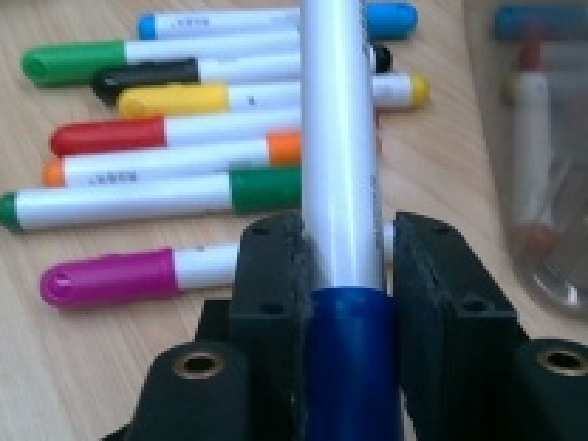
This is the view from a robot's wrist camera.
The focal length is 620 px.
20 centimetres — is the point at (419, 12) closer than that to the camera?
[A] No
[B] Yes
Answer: [A] No
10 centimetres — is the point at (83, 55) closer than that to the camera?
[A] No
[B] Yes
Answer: [A] No
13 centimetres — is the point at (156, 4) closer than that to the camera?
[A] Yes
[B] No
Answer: [B] No
